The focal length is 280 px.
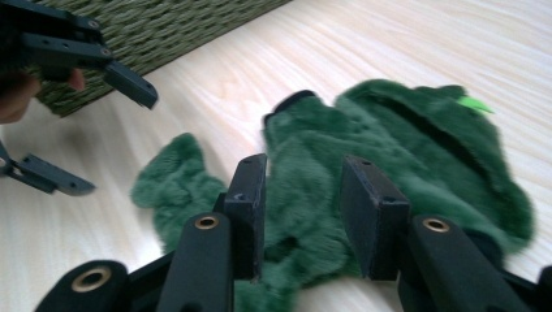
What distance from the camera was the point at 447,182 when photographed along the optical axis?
0.193 m

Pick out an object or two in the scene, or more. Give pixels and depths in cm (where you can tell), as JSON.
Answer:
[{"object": "green garment", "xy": [417, 156]}, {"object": "basket", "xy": [162, 33], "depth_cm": 29.5}]

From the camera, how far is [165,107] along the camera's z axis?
0.282m

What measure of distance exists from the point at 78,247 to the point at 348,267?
19.7 cm

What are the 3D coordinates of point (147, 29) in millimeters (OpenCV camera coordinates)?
(-130, -130, 286)

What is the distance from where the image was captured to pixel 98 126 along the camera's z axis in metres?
0.280

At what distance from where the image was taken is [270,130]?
0.212 meters

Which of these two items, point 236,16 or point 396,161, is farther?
point 236,16

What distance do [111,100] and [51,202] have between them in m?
0.117

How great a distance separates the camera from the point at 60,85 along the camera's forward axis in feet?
0.898

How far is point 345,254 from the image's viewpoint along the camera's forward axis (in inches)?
6.26

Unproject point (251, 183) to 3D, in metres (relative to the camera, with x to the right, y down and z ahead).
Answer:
(-0.007, 0.008, 0.082)

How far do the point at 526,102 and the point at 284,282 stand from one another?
240 millimetres

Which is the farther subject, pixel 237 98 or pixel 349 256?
pixel 237 98

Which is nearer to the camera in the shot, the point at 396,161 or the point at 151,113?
the point at 396,161

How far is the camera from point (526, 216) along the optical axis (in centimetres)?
16.2

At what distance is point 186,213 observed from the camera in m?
0.189

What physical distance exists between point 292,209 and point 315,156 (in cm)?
3.6
